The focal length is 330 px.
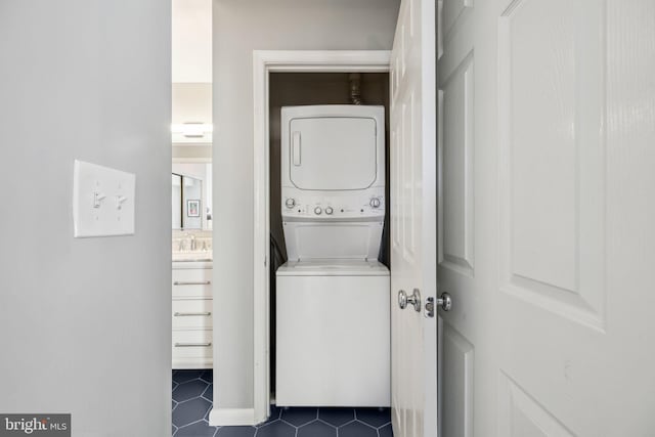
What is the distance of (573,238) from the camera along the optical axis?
1.78ft

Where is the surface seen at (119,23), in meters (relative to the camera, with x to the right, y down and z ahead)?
(-0.40, -0.38, 0.64)

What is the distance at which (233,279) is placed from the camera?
77.8 inches

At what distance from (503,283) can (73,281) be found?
2.75 ft

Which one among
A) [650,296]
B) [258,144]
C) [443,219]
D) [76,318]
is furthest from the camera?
[258,144]

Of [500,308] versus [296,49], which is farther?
[296,49]

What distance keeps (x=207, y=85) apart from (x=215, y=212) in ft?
5.88

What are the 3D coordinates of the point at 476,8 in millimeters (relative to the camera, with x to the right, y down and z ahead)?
(398, -561, 883)

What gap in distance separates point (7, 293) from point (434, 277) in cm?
86

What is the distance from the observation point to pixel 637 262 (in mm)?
431

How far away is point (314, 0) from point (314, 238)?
1471 mm

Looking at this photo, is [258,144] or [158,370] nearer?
[158,370]

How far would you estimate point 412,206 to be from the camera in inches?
42.3

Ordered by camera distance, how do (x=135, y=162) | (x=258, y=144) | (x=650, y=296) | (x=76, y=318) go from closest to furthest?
(x=650, y=296)
(x=76, y=318)
(x=135, y=162)
(x=258, y=144)

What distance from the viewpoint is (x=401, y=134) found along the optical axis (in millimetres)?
1392

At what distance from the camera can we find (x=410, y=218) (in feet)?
3.75

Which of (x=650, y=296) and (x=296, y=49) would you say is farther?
(x=296, y=49)

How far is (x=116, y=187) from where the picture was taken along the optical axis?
620mm

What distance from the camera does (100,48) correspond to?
586 mm

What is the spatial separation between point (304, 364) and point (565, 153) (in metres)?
1.80

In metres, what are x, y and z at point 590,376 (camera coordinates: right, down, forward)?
(0.40, 0.24, 0.50)

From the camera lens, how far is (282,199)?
225cm

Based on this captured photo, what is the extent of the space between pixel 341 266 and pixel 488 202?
132 cm
